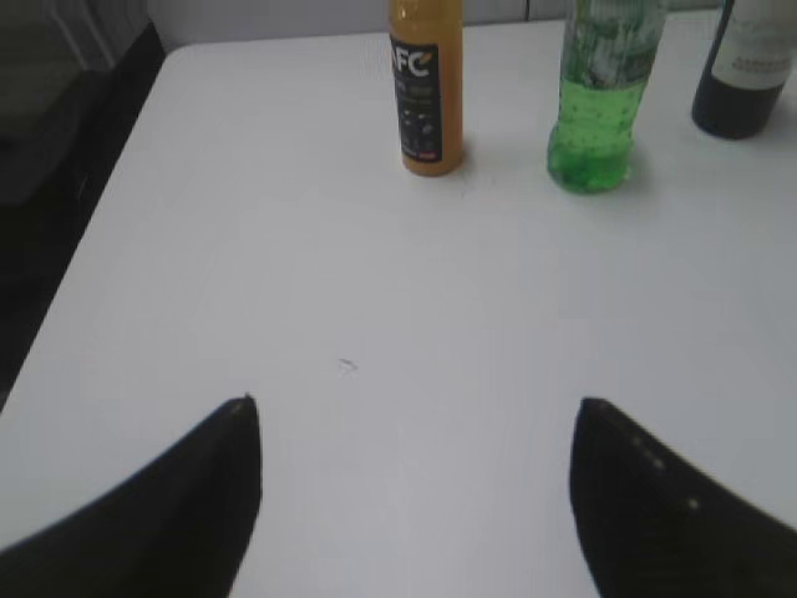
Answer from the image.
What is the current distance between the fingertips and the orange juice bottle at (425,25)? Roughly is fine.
I estimate 0.36 m.
